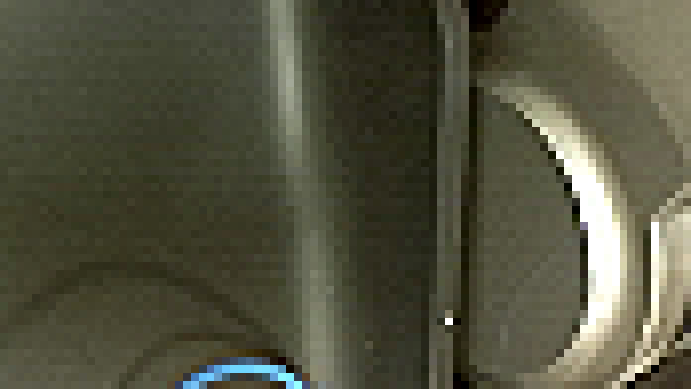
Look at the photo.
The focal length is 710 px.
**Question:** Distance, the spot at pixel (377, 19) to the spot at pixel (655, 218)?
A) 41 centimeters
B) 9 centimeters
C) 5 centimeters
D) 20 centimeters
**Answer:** B

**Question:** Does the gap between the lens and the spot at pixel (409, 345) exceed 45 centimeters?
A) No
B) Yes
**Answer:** A

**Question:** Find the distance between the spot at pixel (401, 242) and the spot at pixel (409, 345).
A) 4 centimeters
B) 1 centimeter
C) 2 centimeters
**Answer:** A

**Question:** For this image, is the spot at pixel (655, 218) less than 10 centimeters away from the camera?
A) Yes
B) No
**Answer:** B

